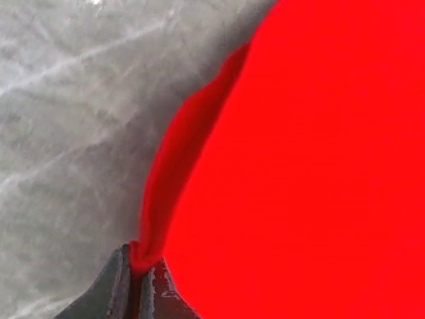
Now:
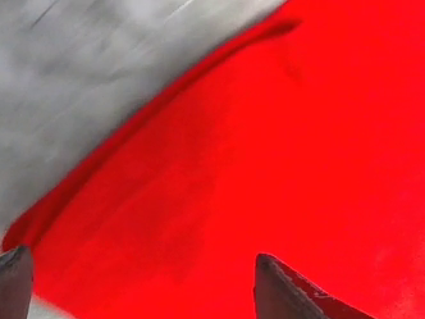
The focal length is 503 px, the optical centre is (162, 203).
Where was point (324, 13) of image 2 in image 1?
out of view
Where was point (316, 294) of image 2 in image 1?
on the gripper
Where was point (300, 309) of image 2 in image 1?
on the gripper
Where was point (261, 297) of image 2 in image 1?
on the gripper
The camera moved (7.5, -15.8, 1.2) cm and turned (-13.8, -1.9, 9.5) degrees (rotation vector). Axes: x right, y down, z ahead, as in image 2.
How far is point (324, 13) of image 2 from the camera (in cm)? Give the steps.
Same point in image 1: out of view, so can't triangulate
Depth ≈ 16.6 cm
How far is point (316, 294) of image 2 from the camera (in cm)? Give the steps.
Same point in image 1: it moves with the camera, so can't triangulate
Depth ≈ 10.9 cm
